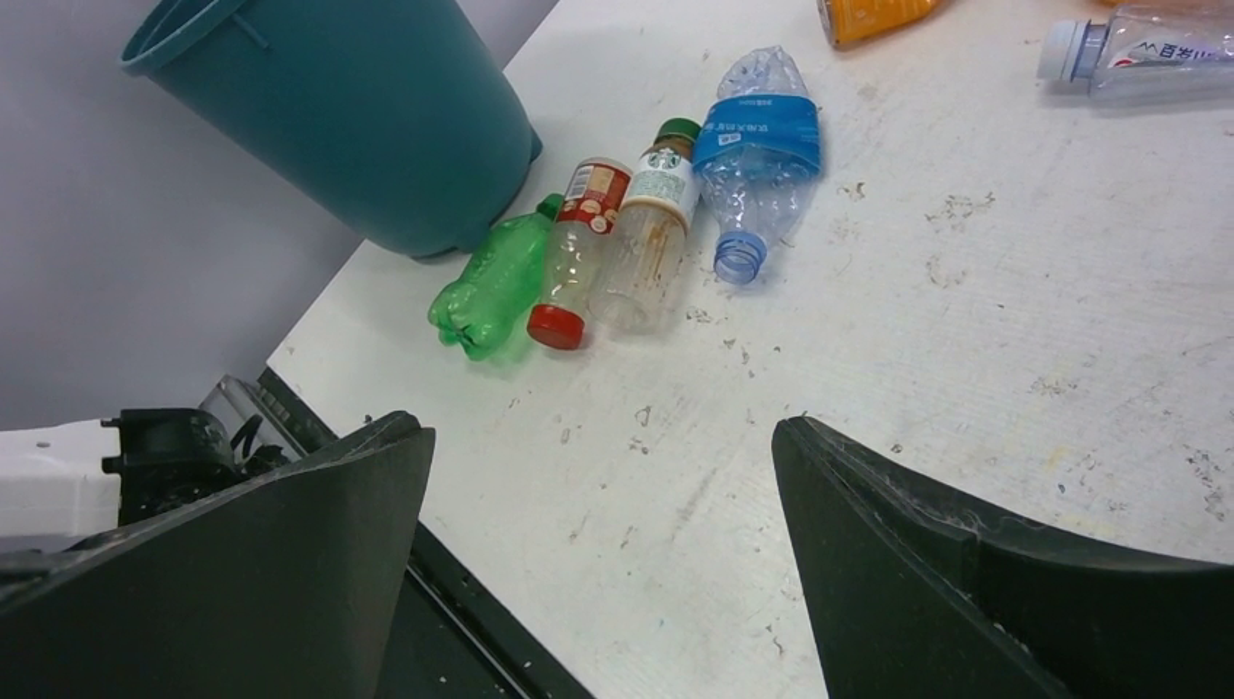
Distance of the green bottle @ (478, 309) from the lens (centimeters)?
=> ~46.5 cm.
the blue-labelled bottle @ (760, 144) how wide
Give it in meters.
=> ~0.085 m.
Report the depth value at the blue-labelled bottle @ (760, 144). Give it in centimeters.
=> ~42.8 cm.
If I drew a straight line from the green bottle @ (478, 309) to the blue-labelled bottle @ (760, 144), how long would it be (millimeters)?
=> ~230 mm.
